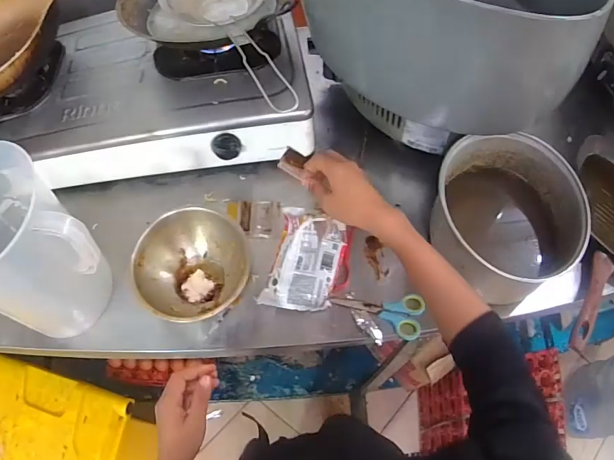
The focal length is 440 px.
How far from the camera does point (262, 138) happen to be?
0.647 meters

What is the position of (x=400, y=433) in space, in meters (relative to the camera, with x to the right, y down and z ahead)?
(0.315, 0.609, 1.218)

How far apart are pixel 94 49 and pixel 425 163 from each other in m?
0.635

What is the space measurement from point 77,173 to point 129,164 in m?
0.097

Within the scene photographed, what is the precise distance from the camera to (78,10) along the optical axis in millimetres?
776

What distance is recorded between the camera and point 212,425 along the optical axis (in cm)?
124.3

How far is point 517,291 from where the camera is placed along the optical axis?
58.5 cm

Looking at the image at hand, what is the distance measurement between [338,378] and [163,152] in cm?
82.5

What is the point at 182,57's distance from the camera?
0.660 m

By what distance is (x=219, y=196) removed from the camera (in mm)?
697

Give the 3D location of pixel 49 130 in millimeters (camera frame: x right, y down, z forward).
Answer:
(-421, -168, 620)

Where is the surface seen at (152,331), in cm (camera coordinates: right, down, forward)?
(-24.1, 16.6, 65.8)

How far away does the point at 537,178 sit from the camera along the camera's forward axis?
60.1 cm

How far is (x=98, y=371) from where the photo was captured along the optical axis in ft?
3.638

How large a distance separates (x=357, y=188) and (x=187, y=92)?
34.0cm

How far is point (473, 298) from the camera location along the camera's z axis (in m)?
0.409
